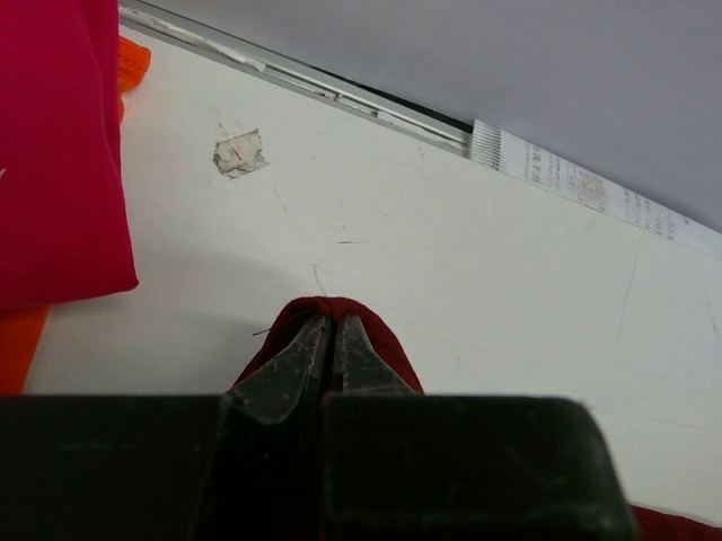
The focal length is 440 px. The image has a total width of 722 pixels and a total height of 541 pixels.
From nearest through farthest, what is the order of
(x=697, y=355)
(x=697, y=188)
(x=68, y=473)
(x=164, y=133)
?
(x=68, y=473), (x=164, y=133), (x=697, y=355), (x=697, y=188)

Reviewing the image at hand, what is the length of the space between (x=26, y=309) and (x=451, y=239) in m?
0.208

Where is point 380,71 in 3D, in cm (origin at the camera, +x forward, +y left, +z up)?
(28.6, -1.8, 13.2)

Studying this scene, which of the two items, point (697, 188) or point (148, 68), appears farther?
point (697, 188)

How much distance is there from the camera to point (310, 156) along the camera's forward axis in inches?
9.40

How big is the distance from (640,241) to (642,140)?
0.076 m

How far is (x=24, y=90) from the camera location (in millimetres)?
139

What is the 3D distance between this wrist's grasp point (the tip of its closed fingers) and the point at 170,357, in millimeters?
79

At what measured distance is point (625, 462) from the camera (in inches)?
10.53

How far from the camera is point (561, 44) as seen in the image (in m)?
0.255

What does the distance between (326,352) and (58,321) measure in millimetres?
116

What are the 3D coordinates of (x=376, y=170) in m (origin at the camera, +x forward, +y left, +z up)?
(0.254, -0.014, 0.060)

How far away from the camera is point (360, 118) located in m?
0.260

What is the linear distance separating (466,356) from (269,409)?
188mm

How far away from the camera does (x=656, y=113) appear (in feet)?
0.974

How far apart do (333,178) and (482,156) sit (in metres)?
0.131

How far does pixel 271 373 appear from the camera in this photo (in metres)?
0.093

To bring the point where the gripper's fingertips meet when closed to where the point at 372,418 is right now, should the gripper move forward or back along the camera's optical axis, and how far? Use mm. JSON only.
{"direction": "back", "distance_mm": 116}

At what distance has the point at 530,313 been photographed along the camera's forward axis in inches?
10.67

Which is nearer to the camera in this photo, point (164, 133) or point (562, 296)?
point (164, 133)

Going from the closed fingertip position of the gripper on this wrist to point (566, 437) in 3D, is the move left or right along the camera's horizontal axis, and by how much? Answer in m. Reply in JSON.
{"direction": "right", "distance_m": 0.021}

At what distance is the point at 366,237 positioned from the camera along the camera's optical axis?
23.8 cm

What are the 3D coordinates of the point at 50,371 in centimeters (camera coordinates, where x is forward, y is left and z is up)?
(16.4, 11.3, -3.6)

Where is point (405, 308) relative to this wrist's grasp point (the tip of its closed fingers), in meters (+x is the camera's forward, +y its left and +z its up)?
(0.086, -0.033, -0.001)

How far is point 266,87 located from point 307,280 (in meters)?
0.110

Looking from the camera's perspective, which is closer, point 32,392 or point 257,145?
point 32,392

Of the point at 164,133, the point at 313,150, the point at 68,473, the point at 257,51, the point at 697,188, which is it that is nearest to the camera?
the point at 68,473
